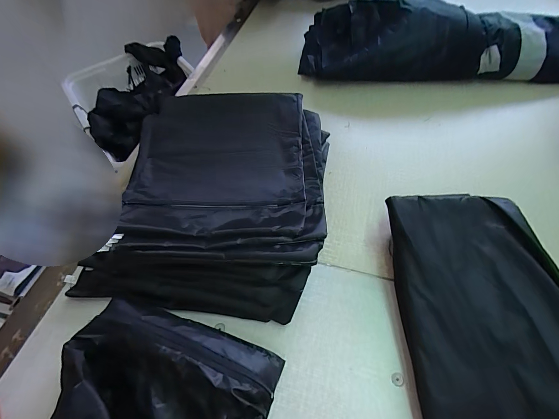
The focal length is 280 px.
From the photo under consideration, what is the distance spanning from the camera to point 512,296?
331 mm

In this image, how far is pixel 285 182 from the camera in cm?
45.7

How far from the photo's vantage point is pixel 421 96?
0.62 m

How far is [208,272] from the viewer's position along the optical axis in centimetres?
36.2

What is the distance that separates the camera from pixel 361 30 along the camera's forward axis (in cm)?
58.1

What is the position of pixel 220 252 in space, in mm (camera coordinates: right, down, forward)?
(-75, 56, 362)

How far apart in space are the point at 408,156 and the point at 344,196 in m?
0.14

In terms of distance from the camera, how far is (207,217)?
0.42 metres

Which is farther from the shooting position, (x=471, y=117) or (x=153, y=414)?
(x=471, y=117)

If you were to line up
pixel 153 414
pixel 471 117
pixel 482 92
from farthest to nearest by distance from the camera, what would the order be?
pixel 482 92, pixel 471 117, pixel 153 414

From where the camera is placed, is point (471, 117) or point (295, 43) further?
point (295, 43)

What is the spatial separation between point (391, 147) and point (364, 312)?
0.30 metres

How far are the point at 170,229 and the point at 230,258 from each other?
0.10m

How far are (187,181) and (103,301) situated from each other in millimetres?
215

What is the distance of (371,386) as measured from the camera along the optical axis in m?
0.32

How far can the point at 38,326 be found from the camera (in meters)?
0.37

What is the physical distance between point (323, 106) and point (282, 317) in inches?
18.29

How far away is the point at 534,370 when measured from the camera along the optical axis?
295 mm

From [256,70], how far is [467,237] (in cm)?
57.1

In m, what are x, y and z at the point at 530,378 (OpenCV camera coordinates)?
(0.260, 0.175, 0.293)

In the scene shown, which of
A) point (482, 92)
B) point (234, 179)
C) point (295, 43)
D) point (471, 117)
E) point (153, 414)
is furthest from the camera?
point (295, 43)

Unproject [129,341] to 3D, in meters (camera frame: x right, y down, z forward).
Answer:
(-0.167, 0.147, 0.313)
